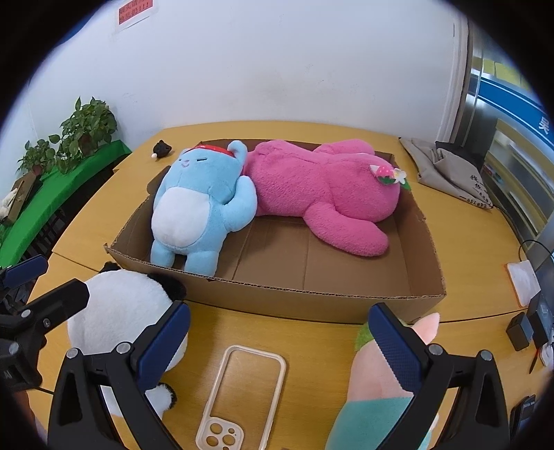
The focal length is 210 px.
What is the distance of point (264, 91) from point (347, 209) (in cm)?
68.6

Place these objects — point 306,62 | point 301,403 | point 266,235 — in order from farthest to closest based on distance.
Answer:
1. point 306,62
2. point 266,235
3. point 301,403

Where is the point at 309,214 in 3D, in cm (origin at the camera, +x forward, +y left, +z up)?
(32.6, -4.7, 3.8)

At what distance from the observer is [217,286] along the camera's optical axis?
213mm

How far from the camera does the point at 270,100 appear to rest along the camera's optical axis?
73.0 cm

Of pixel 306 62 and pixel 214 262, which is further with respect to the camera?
pixel 306 62

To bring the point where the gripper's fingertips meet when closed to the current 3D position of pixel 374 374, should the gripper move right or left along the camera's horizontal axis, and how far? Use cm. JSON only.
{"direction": "right", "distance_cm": 8.4}

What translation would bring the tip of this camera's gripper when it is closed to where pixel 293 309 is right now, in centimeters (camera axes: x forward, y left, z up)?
(10.4, -1.6, -4.3)

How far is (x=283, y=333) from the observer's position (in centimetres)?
24.6

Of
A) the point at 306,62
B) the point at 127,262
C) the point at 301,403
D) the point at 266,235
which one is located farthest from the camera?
the point at 306,62

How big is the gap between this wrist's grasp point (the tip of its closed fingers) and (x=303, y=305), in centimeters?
9.9

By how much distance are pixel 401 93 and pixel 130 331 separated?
101.2 centimetres

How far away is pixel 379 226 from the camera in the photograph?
358 mm

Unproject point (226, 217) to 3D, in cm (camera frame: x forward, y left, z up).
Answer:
(27.9, 6.9, 2.9)

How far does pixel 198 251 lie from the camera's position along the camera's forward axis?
0.270 metres

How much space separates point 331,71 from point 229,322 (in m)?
0.857

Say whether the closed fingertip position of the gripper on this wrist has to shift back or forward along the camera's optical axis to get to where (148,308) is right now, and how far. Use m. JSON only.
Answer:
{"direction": "forward", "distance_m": 0.038}

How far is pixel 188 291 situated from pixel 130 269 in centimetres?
9.1

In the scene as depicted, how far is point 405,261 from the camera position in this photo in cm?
30.5

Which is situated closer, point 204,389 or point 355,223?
point 204,389

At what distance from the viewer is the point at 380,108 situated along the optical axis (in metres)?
0.670

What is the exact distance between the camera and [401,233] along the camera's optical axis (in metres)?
0.335

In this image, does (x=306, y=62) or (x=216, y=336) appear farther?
(x=306, y=62)

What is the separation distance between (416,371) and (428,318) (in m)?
0.154

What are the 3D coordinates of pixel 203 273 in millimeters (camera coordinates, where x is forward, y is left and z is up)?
(271, 101, -45)

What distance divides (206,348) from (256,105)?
86.4 centimetres

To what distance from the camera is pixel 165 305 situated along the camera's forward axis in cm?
18.4
